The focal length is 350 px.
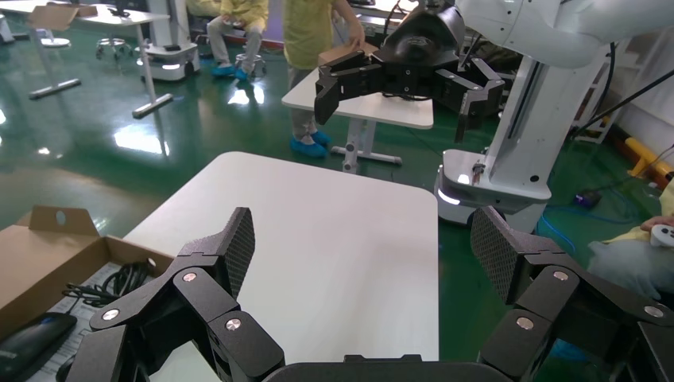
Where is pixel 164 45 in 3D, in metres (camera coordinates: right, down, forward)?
(-1.710, -1.472, 3.383)

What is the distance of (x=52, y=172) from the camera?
2053 millimetres

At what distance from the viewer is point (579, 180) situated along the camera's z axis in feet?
8.892

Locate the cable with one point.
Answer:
[110,283]

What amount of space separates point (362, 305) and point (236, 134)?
92.48 inches

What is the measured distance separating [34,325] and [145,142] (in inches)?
89.14

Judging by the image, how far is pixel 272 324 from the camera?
534 mm

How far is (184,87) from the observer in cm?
339.3

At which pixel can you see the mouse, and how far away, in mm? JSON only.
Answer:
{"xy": [32, 338], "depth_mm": 445}

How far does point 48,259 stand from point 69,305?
0.269ft

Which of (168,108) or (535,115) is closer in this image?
(535,115)

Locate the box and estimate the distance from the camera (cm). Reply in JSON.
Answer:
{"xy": [35, 255], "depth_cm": 55.6}

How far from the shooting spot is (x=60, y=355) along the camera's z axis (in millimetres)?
461

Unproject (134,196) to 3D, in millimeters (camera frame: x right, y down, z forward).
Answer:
(-1146, 10, 1934)

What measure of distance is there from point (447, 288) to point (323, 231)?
3.802 ft

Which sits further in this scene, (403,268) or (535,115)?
(535,115)

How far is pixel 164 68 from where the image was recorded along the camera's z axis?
10.993 ft

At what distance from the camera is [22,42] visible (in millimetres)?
4005

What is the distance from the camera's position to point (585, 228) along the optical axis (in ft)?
7.166

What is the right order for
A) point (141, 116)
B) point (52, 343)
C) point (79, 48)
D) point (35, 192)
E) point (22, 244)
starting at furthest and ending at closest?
point (79, 48)
point (141, 116)
point (35, 192)
point (22, 244)
point (52, 343)
